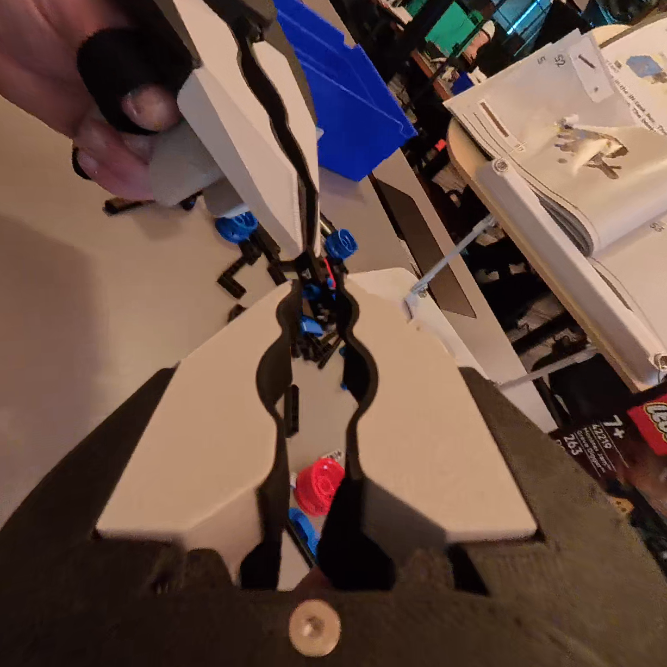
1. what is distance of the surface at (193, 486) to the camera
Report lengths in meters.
0.069 meters
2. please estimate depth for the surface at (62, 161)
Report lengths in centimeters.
30.1 centimeters
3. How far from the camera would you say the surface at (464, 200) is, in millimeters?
2542 millimeters
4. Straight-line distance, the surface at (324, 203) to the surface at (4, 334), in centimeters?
38.2 centimeters
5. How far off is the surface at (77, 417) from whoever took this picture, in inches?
8.6 inches
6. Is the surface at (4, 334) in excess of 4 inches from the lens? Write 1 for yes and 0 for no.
1
